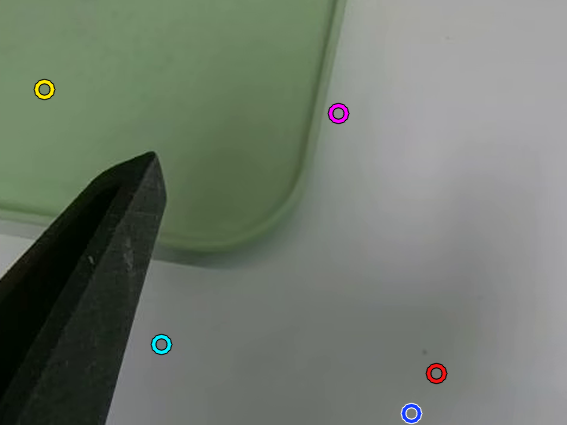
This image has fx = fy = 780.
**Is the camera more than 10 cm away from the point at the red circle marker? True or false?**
True.

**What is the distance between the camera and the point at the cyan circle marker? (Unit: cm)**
26.6 cm.

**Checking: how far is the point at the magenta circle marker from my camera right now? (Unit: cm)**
27.9 cm.

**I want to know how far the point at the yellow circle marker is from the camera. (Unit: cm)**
29.8 cm.

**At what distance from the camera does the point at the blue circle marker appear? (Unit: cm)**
24.6 cm.

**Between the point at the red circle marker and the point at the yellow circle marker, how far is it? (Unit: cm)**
17.5 cm.

